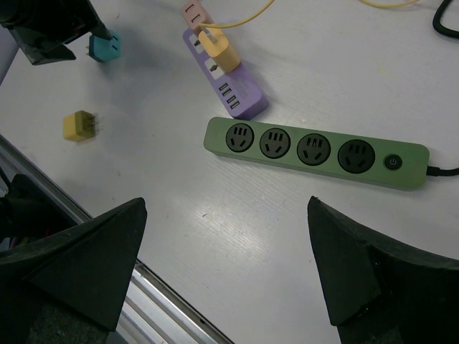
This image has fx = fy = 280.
In the frame, is the green power strip seen at (x=391, y=164) right or left of the jaws?
Right.
The purple power strip seen at (x=242, y=98) won't move. To reach it, does the green power strip seen at (x=391, y=164) go up or down in the image?
Up.
Quick one: is the purple power strip seen at (x=242, y=98) right or left of the gripper in the frame?
Right.
On which side of the gripper does the yellow plug seen at (x=219, y=49) appear in the picture, right or left?
Left.
